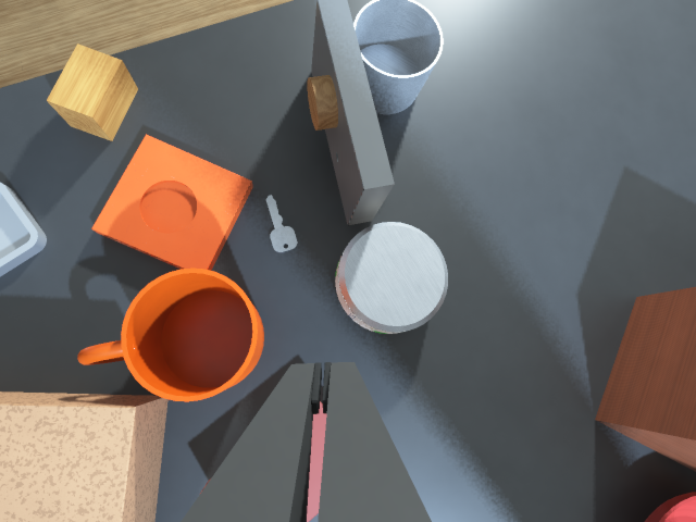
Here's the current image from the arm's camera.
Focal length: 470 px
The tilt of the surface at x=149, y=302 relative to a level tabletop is 90°.
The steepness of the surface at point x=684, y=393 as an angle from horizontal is 90°.
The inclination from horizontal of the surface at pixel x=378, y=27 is 88°.
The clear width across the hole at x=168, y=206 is 4 cm.
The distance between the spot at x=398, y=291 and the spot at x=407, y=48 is 22 cm.
